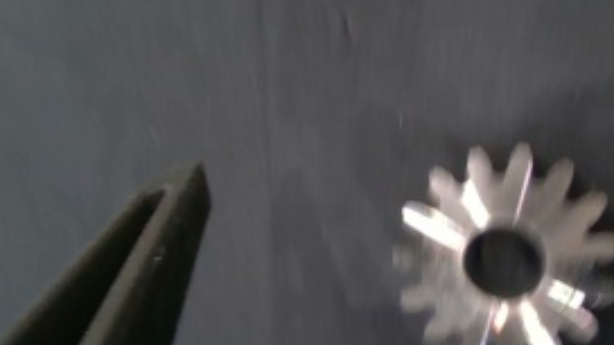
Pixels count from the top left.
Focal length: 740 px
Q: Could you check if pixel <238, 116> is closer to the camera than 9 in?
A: Yes.
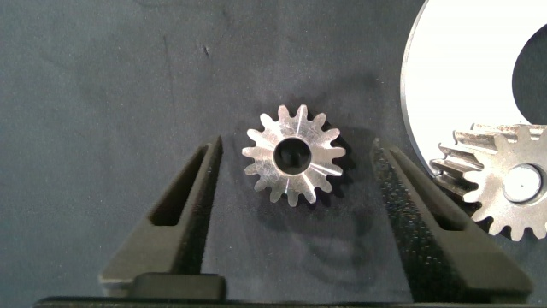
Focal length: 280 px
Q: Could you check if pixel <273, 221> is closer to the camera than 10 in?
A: Yes.
